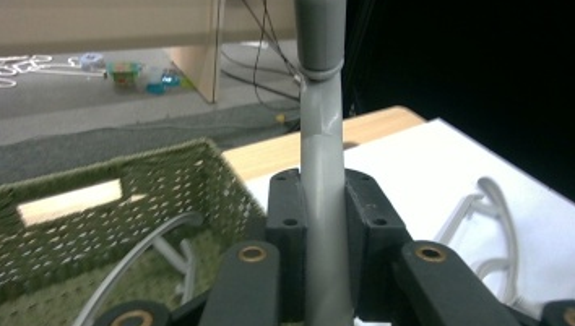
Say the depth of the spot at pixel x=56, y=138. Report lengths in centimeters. About 145.6 cm.
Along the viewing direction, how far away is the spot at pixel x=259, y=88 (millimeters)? Maybe 2112 mm.
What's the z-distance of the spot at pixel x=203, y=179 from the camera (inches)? 15.2 in from the camera.
